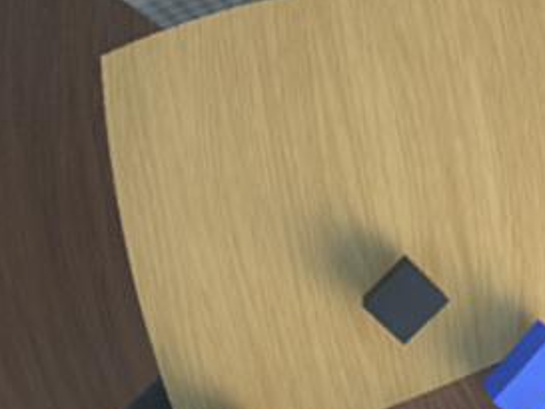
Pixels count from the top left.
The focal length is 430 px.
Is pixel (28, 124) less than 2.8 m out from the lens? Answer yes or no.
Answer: yes
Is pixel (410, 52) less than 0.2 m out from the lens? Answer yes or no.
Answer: no
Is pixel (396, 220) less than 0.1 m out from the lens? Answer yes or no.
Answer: no
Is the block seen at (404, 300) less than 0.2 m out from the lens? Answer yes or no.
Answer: no
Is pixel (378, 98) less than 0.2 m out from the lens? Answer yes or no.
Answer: no
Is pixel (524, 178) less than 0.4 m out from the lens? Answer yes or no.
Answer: yes
